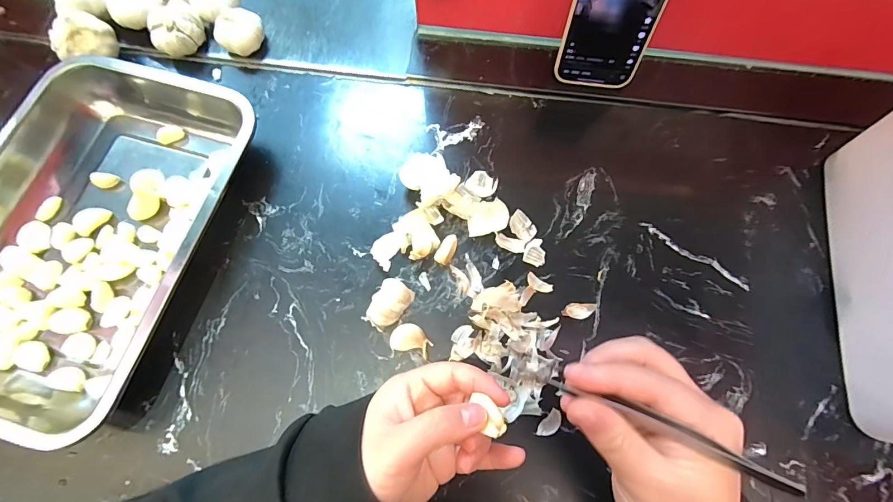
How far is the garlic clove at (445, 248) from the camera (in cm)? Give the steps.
Edge pixels: (454, 234), (439, 264)
Real size: about 3.1 cm
Apparent size = sqrt((454 - 439)^2 + (264 - 234)^2) = 34 px
Focal length: about 410 px
Depth = focal length * real size / apparent size = 410 * 3.1 / 34 = 37.4 cm
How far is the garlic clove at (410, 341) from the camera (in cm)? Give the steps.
Edge pixels: (391, 333), (431, 345)
Real size: about 3.6 cm
Apparent size = sqrt((431 - 391)^2 + (345 - 333)^2) = 42 px
Depth = focal length * real size / apparent size = 410 * 3.6 / 42 = 35.1 cm
